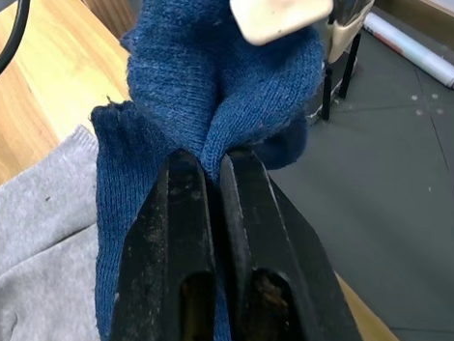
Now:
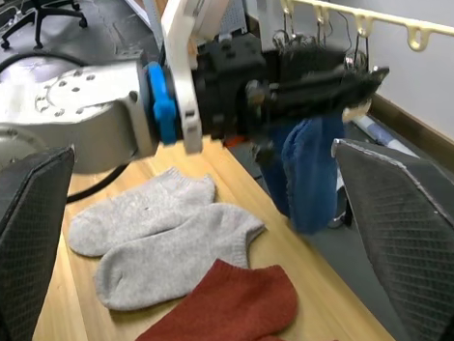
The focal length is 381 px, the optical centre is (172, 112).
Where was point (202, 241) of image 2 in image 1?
hidden
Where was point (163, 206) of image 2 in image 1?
[71, 191]
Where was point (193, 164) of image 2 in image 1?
hidden
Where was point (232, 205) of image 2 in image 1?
hidden
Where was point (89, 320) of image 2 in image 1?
out of view
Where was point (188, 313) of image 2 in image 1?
out of view
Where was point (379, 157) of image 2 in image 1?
on the gripper
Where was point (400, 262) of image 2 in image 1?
on the gripper
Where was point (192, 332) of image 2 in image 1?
out of view
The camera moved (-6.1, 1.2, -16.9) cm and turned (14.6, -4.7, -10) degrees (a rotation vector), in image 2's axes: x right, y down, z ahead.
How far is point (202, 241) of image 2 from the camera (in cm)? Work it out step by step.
Match in image 1: hidden, so can't triangulate
Depth ≈ 39.9 cm
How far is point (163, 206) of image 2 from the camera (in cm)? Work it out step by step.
Match in image 1: (71, 191)
Lens distortion: small
Without the rotation = (71, 191) rotated by (-14.6, 4.7, 10) degrees = (75, 279)
Shift in x = 75 − 163 = -88 px
Pixels from centre = 75 − 172 = -97 px
Depth = (focal length × move right − pixels from centre × move ahead) ÷ shift = (381 × (-6.1) − (-97) × (-16.9)) ÷ (-88) = (-2324.1 − 1639.3) ÷ (-88) = -3963.4 ÷ (-88) = 45.0 cm
